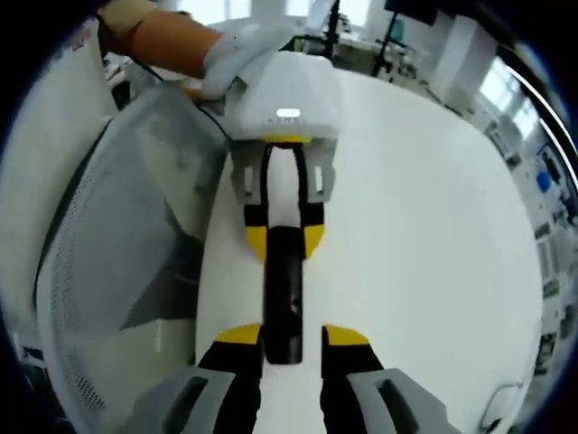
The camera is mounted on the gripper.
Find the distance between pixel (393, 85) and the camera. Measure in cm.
About 48.0 centimetres.
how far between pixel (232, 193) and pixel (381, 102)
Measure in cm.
About 47.1 centimetres.
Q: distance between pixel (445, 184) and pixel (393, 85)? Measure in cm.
About 49.5 centimetres.
